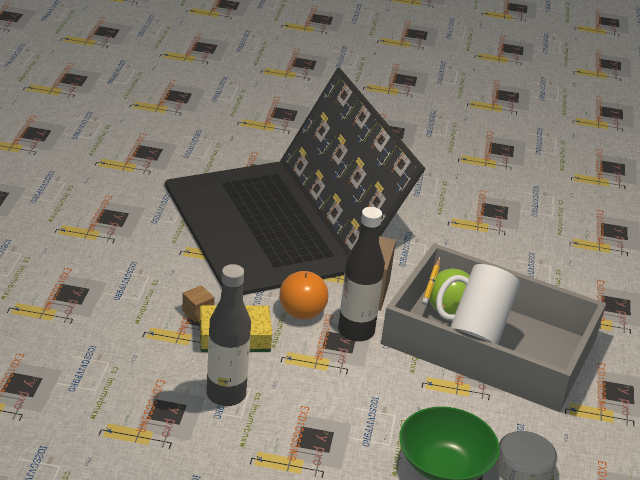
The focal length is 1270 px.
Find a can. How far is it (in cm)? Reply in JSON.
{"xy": [526, 457], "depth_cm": 180.2}
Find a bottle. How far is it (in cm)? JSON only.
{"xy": [363, 281], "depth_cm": 195.4}
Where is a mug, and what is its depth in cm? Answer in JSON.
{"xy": [482, 302], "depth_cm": 194.6}
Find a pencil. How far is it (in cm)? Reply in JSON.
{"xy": [431, 283], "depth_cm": 205.2}
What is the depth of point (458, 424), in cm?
185.5
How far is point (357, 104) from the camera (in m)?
2.262
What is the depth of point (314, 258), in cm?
217.3
